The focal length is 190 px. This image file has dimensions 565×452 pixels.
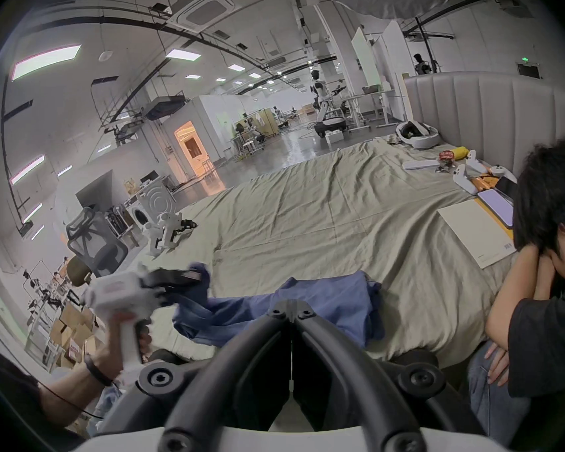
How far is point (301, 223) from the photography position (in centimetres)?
59.3

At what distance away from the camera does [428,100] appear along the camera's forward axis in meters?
0.608

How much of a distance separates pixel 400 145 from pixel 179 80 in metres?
8.253

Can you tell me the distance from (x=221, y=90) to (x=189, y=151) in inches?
113.61

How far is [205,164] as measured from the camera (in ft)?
23.060

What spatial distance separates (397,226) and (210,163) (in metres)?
7.788

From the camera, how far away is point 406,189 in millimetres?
505

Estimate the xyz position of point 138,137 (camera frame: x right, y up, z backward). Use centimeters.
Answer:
(-596.6, 359.7, -573.2)

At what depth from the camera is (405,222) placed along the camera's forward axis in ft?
1.339

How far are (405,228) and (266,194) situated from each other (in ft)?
2.194

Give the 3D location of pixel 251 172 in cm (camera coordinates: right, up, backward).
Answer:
(-67.3, 116.9, -396.9)

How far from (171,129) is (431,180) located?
28.706 ft

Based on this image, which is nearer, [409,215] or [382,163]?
[409,215]

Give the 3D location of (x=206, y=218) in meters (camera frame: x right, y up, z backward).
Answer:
(-0.419, 0.039, -0.998)

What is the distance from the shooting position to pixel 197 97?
18.634 feet

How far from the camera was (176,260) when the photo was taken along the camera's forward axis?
743mm

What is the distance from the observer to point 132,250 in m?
1.472

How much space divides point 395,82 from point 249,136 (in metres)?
5.126

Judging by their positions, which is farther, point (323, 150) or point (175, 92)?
point (175, 92)

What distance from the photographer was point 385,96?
3.091m

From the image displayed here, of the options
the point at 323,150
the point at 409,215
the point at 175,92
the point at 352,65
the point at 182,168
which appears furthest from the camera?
the point at 182,168

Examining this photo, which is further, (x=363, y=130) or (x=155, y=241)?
(x=363, y=130)

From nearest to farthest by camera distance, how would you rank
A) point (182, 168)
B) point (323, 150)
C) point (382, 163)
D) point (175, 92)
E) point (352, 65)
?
point (382, 163)
point (323, 150)
point (352, 65)
point (175, 92)
point (182, 168)
